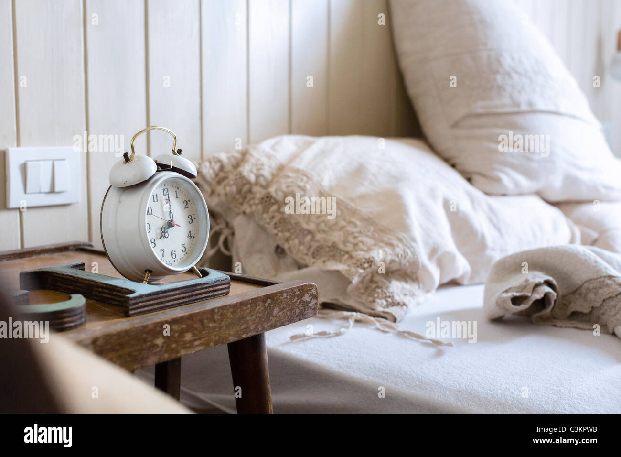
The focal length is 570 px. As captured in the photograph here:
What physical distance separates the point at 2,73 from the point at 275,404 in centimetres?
65

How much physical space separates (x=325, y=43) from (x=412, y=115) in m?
0.41

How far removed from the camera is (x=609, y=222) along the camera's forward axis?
1328 millimetres

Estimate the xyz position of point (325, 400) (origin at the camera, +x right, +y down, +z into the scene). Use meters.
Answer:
(0.02, 0.24, 0.80)

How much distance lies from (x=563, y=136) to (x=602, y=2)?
148 cm

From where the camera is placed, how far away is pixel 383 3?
1539 mm

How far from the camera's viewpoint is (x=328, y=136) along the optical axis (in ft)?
4.72

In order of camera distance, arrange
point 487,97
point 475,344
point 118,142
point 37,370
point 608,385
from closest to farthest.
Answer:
1. point 37,370
2. point 608,385
3. point 475,344
4. point 118,142
5. point 487,97

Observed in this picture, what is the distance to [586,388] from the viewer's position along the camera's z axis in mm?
701

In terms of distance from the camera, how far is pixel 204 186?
43.2 inches

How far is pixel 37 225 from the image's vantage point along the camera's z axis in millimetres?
936

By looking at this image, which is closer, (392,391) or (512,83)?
(392,391)

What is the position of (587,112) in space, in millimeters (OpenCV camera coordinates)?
(748, -313, 1533)

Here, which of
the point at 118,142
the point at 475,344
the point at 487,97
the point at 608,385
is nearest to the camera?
the point at 608,385

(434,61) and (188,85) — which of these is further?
(434,61)

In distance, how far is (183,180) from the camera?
0.65 meters

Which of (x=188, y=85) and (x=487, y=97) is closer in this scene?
(x=188, y=85)

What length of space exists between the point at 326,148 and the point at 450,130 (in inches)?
15.8

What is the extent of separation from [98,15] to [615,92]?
2403 millimetres

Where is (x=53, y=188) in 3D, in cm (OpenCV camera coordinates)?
(-42, -7, 94)

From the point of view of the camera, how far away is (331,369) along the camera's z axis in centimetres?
81

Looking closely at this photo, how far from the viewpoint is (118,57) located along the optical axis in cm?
100
